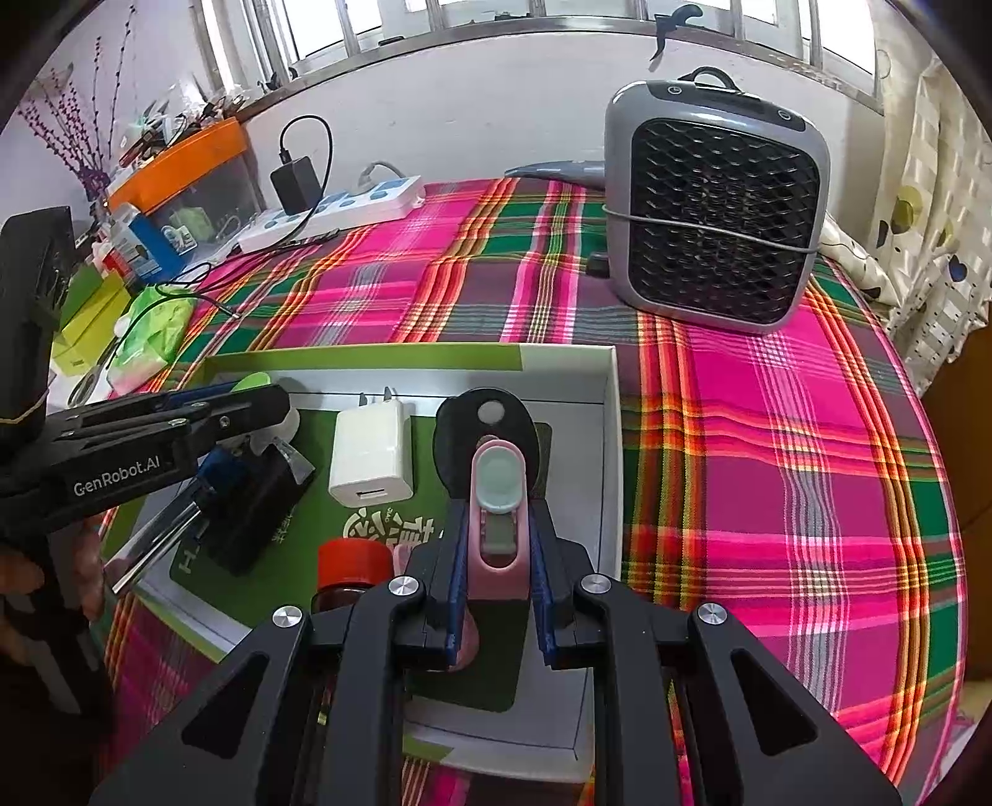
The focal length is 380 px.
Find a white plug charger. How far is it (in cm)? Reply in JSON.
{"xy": [371, 456], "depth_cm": 14.2}
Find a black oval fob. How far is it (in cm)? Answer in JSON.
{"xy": [483, 425], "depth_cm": 14.0}
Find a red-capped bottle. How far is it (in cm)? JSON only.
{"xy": [353, 562], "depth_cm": 10.9}
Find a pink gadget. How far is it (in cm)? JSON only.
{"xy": [498, 496], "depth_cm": 11.0}
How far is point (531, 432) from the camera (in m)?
0.141
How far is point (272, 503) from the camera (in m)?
0.145
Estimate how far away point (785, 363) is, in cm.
16.7
